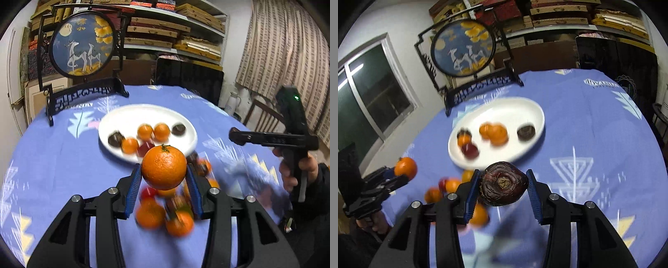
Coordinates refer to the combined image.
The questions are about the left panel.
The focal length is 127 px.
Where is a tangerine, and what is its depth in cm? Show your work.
Pixel: (163, 167)
Opposite edges: (141, 166), (186, 169)
Size in the image = √((186 − 141)² + (169 − 166)²) = 45 px
Physical size ≈ 4.0 cm
Distance from the camera = focal length × physical size / size in the image = 127 × 4.0 / 45 = 11.3 cm
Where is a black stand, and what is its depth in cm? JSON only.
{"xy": [82, 43], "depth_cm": 32.1}
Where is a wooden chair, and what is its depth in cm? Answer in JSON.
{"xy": [262, 115], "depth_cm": 70.3}
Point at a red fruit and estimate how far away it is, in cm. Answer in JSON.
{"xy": [147, 193], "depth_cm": 18.9}
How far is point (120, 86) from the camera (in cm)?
56.8
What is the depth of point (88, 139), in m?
0.30
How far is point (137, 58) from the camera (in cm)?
119.0
